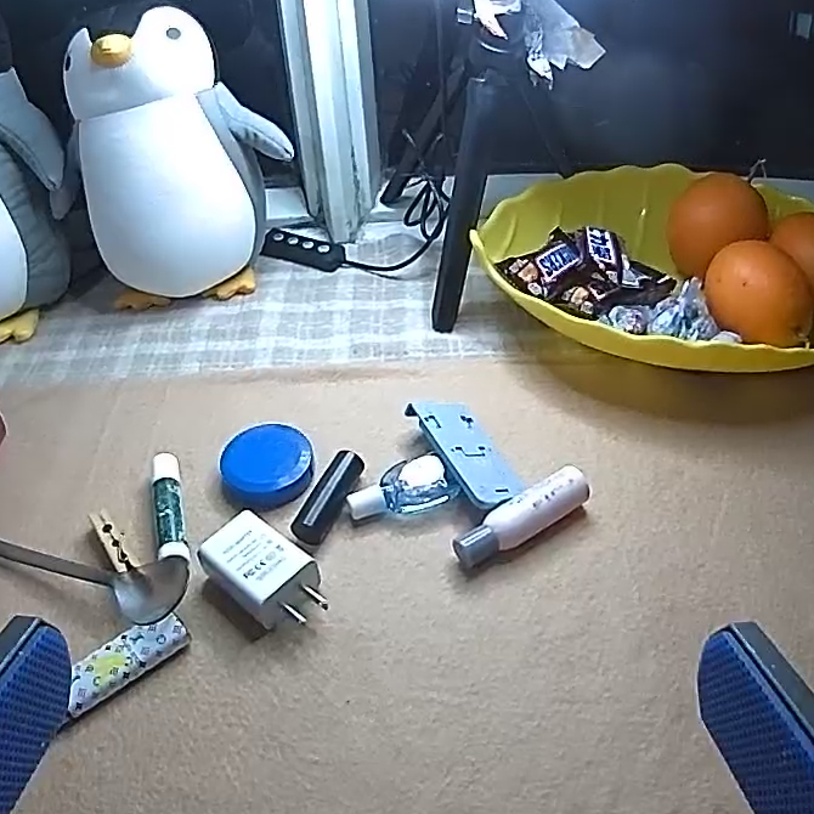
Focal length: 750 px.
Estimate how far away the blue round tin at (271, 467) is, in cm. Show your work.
Physical size ≈ 5.1 cm
Edges: (219, 467), (315, 467)
Apparent size = 315 - 219 = 96 px
Distance = focal length · physical size / apparent size = 750 · 5.1 / 96 = 39.8 cm
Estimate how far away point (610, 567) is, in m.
0.34
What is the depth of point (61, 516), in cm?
38.4
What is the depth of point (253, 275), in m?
0.53
